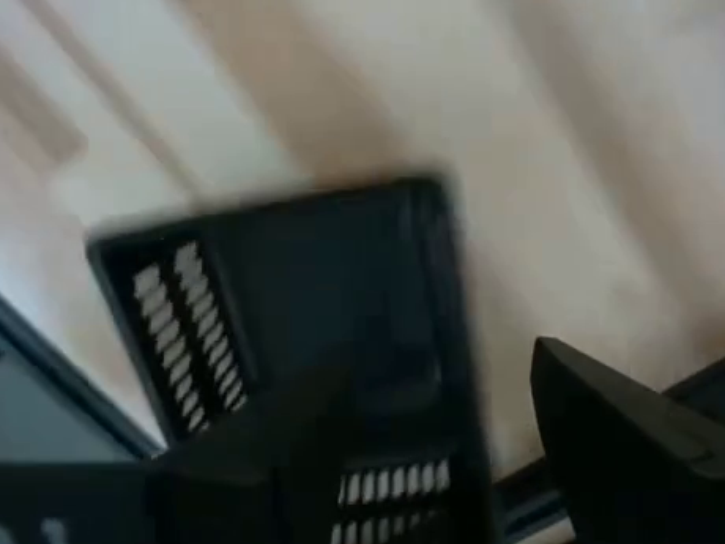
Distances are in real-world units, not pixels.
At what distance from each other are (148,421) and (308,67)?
0.593ft

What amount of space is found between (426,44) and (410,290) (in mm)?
96

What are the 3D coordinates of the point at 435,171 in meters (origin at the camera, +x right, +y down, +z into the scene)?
(0.030, -0.040, 0.202)

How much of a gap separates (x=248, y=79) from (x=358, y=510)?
20.1 centimetres

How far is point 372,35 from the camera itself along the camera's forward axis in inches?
7.34

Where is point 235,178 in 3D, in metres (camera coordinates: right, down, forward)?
(-0.051, -0.037, 0.208)

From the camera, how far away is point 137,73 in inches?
7.71

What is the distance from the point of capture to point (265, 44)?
0.190 metres

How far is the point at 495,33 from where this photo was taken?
0.184 m

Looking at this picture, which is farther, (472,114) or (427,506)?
(427,506)

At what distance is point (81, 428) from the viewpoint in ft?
0.820

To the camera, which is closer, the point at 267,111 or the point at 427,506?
the point at 267,111

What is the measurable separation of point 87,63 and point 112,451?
0.176 metres

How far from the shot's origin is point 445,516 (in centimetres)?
24.7

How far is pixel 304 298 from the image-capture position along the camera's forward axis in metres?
0.217

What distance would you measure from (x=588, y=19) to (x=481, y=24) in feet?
0.129

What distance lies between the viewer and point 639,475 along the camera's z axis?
0.065m

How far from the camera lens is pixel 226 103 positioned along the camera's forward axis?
0.649 feet

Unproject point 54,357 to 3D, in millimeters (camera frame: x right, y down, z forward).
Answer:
(-141, 39, 240)

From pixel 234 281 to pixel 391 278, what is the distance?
6.6 cm

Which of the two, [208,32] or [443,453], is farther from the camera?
[443,453]
